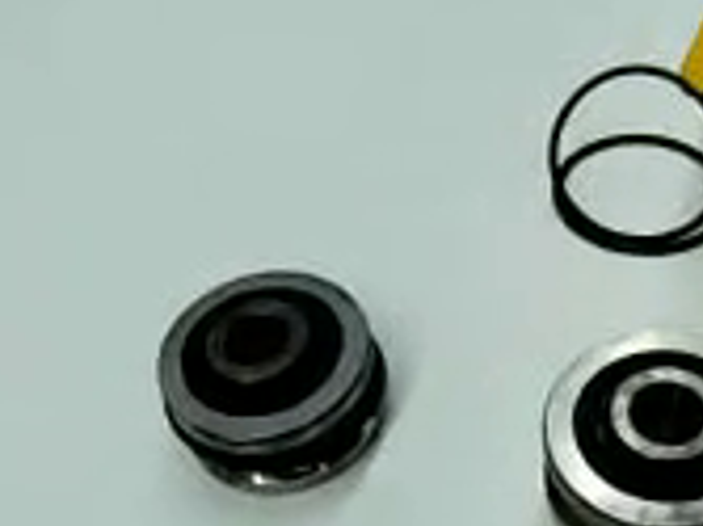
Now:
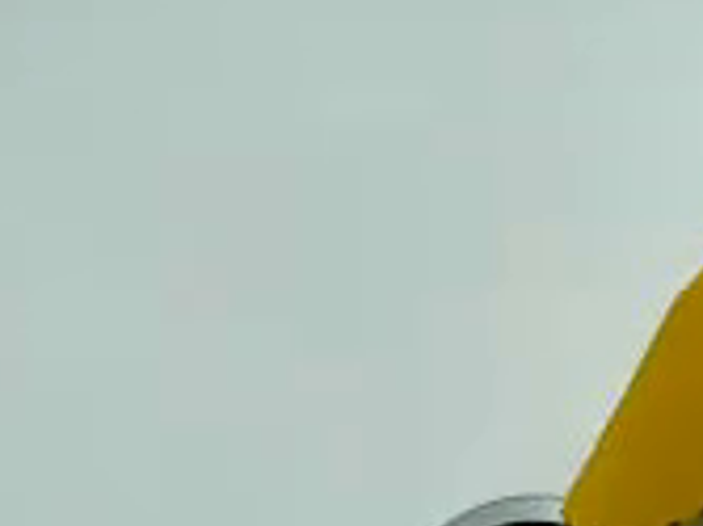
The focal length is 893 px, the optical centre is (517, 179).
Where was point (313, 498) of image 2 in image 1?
[143, 297]
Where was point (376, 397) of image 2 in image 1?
[205, 227]
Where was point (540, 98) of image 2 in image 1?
[385, 21]
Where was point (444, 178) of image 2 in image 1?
[292, 77]
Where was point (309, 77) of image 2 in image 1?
[202, 7]
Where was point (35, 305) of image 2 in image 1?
out of view
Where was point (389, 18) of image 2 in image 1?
out of view
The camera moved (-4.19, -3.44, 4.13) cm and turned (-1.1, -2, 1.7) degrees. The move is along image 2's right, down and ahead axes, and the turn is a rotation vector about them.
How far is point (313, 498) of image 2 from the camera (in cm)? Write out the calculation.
Same point in image 1: (143, 297)
Lens distortion: too large to triangulate
Depth ≈ 16.0 cm
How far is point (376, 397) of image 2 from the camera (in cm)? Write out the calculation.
Same point in image 1: (205, 227)
Lens distortion: too large to triangulate
Depth ≈ 17.7 cm
